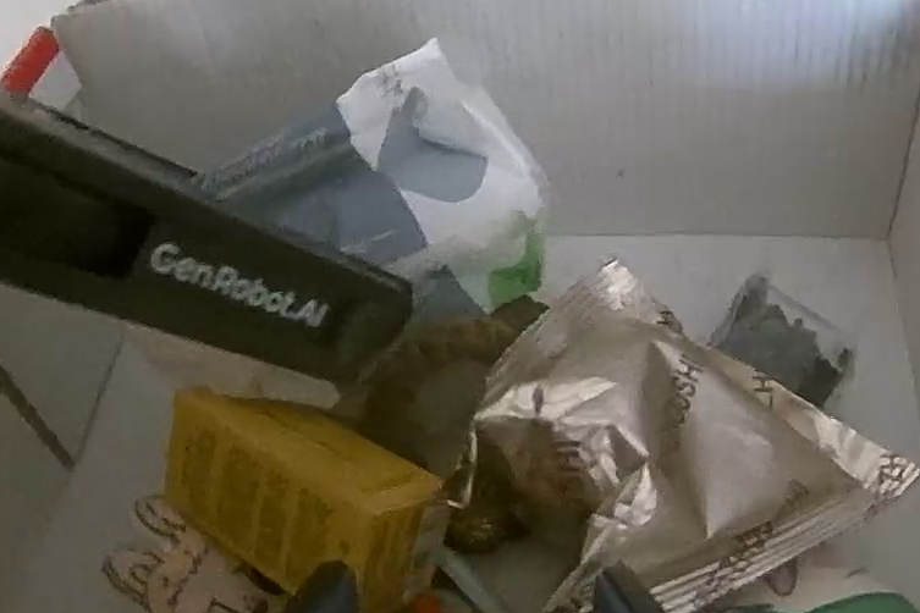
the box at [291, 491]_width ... 0.040 metres
